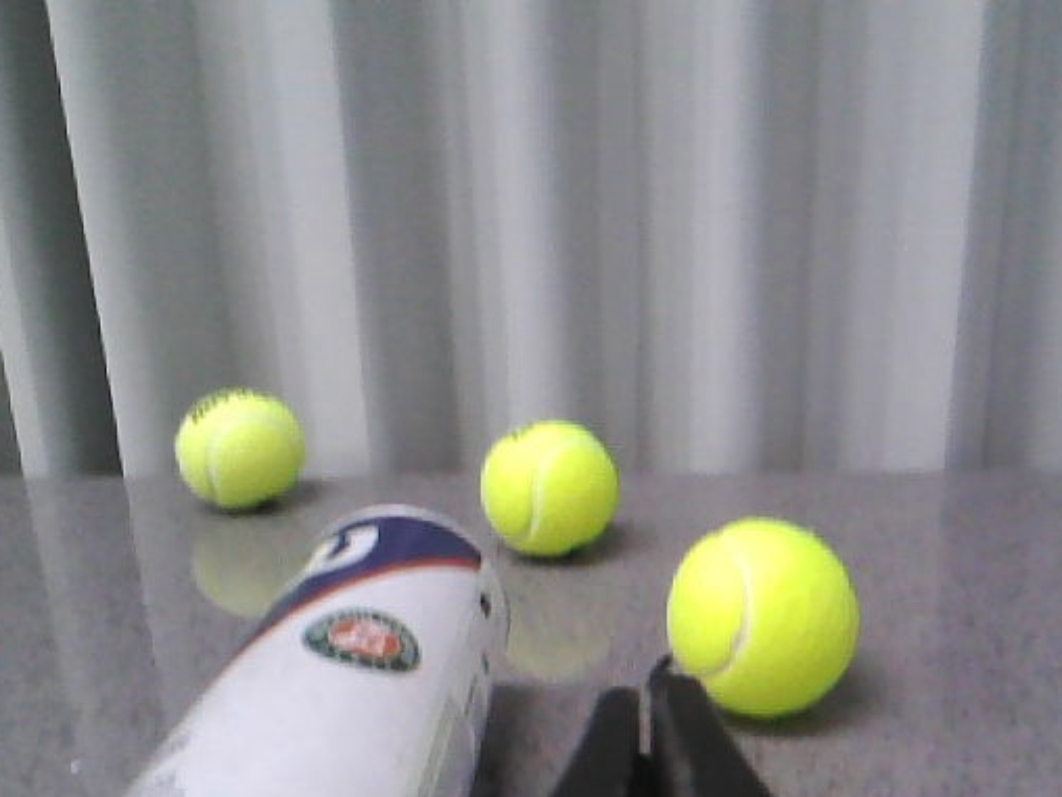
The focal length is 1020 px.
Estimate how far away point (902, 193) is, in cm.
62.7
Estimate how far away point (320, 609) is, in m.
0.258
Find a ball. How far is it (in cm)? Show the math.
Pixel: (762, 601)
Opposite edges: (693, 546), (832, 685)
Size in the image = sqrt((832 - 693)**2 + (685 - 546)**2) = 197 px
Actual size ~ 6.5 cm
Distance from the camera = focal length * actual size / size in the image = 1020 * 6.5 / 197 = 33.7 cm
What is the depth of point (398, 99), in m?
0.623
